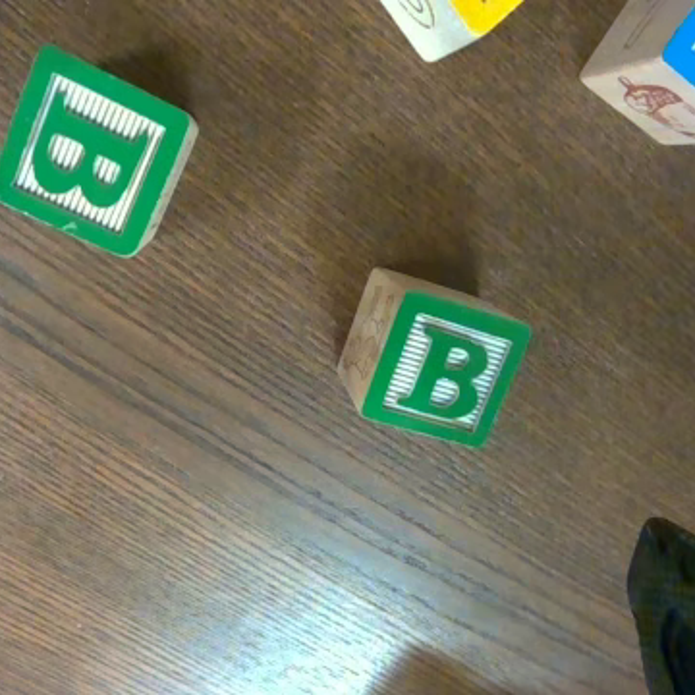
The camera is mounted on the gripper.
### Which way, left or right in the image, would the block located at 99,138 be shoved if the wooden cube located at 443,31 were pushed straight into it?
Left

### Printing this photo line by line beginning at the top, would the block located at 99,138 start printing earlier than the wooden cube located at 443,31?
No

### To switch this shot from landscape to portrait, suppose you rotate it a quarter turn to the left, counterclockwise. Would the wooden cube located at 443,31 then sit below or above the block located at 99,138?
Above

